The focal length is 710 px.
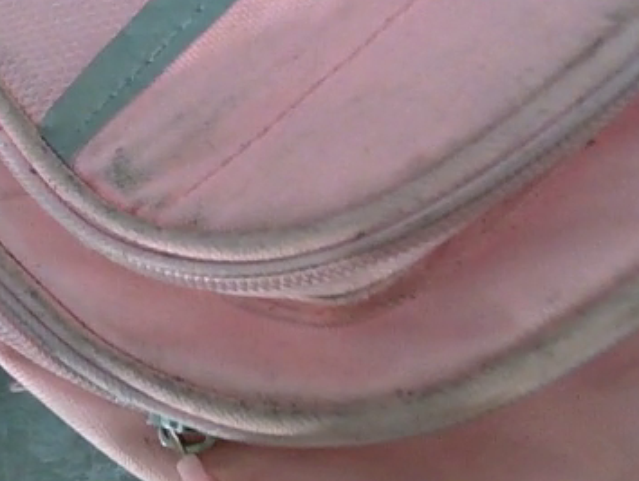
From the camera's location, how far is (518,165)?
114 mm

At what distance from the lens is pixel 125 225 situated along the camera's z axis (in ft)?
0.402

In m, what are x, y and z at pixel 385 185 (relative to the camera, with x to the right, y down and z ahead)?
(0.011, -0.009, 0.117)

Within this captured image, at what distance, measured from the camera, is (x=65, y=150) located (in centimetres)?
12.9

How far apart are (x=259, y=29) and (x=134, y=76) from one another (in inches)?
0.97

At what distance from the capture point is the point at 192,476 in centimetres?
14.1

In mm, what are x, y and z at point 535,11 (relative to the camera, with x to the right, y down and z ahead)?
(35, -37, 117)

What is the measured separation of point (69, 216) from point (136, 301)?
2.1 cm

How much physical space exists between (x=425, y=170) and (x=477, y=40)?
0.023 meters

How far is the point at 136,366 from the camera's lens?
0.132 m

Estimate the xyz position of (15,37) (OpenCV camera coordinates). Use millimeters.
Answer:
(-60, -40, 136)

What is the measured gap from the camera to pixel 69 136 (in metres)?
0.129

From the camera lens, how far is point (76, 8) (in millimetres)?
135

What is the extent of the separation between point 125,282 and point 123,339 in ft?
0.036

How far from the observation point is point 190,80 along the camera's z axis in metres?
0.126

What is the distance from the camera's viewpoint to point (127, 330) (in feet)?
0.443

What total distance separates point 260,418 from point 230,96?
0.192 feet

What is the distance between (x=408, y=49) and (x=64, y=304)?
0.081m
